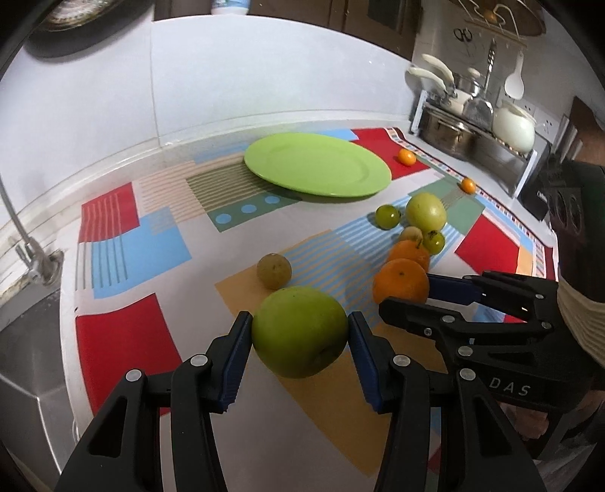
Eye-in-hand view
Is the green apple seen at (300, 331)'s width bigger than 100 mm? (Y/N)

N.

